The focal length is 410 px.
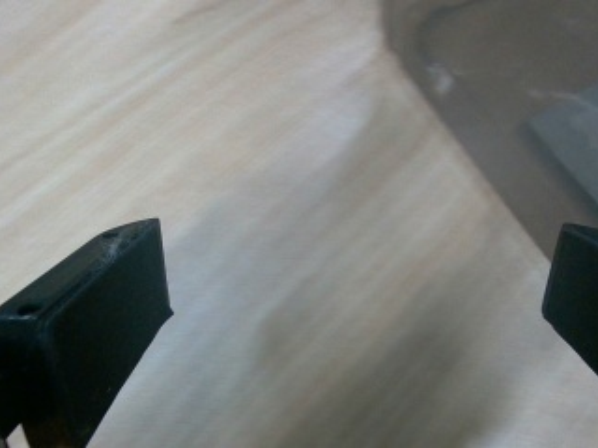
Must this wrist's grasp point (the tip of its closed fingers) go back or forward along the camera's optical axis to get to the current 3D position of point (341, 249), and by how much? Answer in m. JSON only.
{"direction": "forward", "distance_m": 0.024}

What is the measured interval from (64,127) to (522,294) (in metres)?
0.18

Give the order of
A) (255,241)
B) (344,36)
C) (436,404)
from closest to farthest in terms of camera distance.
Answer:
(436,404) < (255,241) < (344,36)

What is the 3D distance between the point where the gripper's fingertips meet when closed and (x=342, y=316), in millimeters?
28

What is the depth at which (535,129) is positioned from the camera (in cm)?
14.2

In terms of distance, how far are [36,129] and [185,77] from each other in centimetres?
6.4

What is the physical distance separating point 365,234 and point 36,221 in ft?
0.40

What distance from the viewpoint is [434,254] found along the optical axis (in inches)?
5.20

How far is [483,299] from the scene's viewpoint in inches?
4.94

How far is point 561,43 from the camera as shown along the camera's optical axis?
15.3cm

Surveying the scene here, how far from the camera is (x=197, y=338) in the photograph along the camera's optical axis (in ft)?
0.44

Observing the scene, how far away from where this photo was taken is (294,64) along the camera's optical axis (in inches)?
6.48

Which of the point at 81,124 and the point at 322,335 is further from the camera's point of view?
the point at 81,124

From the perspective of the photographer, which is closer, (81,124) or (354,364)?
(354,364)

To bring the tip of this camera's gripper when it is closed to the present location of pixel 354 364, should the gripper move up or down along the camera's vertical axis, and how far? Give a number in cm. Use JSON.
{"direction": "down", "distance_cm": 3.6}

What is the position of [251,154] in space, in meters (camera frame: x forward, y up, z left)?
(0.153, 0.026, 0.018)

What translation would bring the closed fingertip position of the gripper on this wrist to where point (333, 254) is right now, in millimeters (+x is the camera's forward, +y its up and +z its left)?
(23, -3, 3)

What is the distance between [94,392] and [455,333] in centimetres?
9.9

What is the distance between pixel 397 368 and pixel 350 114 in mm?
92

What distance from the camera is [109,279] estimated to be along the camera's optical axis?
72 mm

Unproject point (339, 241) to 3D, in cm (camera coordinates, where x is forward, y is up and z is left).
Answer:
(13.8, -0.6, -1.4)

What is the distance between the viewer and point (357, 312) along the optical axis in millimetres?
129

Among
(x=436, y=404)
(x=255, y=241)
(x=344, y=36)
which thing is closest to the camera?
(x=436, y=404)

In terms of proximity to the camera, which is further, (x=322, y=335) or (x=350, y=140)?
(x=350, y=140)

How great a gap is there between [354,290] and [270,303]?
0.03m

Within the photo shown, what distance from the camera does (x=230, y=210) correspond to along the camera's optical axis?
0.15m

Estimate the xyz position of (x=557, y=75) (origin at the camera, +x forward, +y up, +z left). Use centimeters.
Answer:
(14.9, 5.7, -9.9)
